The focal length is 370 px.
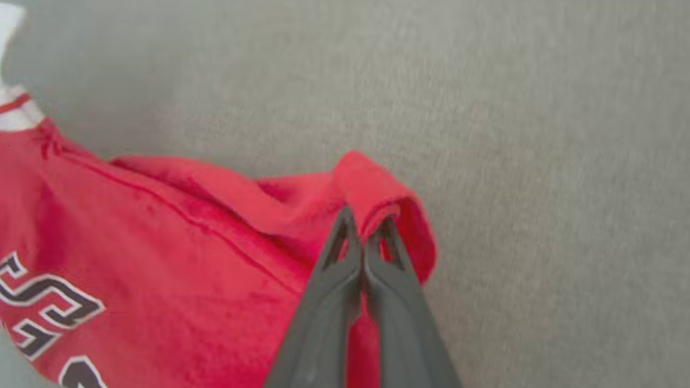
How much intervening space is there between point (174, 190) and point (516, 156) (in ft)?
0.59

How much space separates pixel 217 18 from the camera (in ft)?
0.91

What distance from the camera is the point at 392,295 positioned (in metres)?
0.07

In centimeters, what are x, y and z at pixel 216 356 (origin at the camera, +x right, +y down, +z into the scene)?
(-6.3, 8.0, 19.1)

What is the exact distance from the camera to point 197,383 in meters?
0.20

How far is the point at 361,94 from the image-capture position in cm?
22.2

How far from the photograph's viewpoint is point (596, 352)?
0.507ft

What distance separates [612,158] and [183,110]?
0.26m

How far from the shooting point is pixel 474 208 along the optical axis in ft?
0.60

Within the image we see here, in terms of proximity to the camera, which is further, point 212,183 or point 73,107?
point 73,107

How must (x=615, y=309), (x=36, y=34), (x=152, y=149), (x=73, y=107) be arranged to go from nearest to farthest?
(x=615, y=309)
(x=152, y=149)
(x=73, y=107)
(x=36, y=34)

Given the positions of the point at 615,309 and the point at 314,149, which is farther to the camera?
the point at 314,149

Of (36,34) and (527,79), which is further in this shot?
(36,34)

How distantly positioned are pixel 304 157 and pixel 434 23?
117 millimetres

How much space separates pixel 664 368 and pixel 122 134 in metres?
0.34

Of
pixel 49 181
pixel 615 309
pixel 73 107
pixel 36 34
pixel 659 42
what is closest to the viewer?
pixel 615 309

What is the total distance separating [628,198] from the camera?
0.539 ft

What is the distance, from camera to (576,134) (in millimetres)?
179

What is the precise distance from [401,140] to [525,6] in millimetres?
116

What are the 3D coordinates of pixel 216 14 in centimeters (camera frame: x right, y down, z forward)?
(-9.8, -13.6, 28.0)

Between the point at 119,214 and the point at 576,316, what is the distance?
234 mm

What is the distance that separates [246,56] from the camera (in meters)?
0.26

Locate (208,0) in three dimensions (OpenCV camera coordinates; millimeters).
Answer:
(-106, -151, 288)
